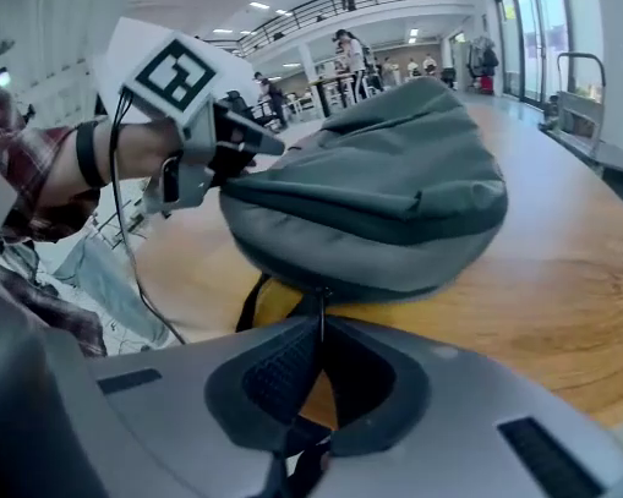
Find the distance between the spot at pixel (181, 187) and the camera.
A. 3.9 inches
B. 9.8 inches
C. 6.2 inches
Answer: C.
What's the depth of the spot at pixel (198, 169) in this frame?
A. 12.6 inches
B. 3.2 inches
C. 6.4 inches
Answer: C.
What's the front-to-back distance from the spot at pixel (241, 152) to the spot at pixel (345, 72), relative to the camera?
A. 77.5 inches
B. 39.7 inches
C. 151.5 inches
D. 296.2 inches
Answer: A.
Report the depth value at the spot at pixel (246, 136).
A. 7.1 inches
B. 3.8 inches
Answer: A.
Distance from camera: which is greater, the spot at pixel (184, 193) or the spot at pixel (346, 99)?
A. the spot at pixel (346, 99)
B. the spot at pixel (184, 193)
Answer: A.
Roughly how far is the spot at pixel (345, 72) from the spot at pixel (246, 136) in the actual scene?
A. 67.3 inches
B. 133.6 inches
Answer: B.
